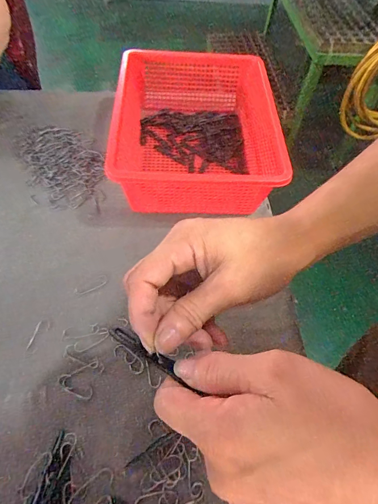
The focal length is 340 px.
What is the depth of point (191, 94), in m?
0.49
